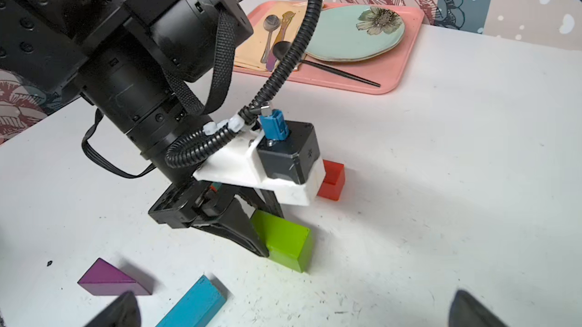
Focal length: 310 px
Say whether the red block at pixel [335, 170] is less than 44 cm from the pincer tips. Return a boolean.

true

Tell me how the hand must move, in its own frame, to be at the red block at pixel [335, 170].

right: 4.3 cm, down: 10.3 cm, forward: 22.6 cm

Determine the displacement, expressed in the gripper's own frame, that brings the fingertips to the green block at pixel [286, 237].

left: 1.0 cm, down: 12.3 cm, forward: 15.3 cm

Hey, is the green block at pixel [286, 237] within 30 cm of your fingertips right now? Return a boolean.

true

